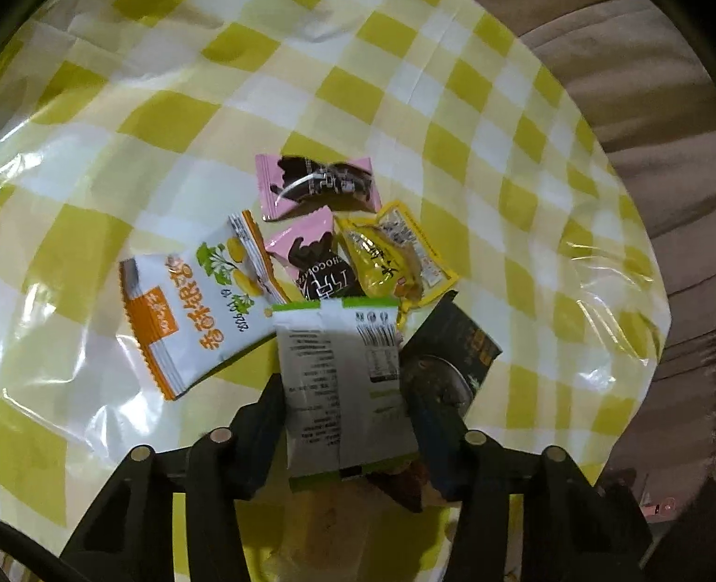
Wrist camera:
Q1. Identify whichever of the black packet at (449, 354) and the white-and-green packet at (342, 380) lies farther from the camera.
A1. The black packet.

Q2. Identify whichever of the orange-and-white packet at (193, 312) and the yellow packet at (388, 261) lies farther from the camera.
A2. The yellow packet.

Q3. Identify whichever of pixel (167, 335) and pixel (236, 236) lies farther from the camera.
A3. Pixel (236, 236).

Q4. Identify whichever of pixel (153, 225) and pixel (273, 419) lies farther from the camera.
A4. Pixel (153, 225).

